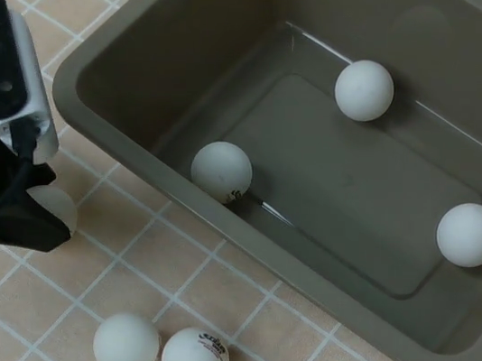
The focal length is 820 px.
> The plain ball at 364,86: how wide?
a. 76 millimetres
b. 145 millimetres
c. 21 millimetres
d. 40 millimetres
d
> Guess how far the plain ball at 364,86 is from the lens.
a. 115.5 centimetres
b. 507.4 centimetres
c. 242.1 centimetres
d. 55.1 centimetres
d
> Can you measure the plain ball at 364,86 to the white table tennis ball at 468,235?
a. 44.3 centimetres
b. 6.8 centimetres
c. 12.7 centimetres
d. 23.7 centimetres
c
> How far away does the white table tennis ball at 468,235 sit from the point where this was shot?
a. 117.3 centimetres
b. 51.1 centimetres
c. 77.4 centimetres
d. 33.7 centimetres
b
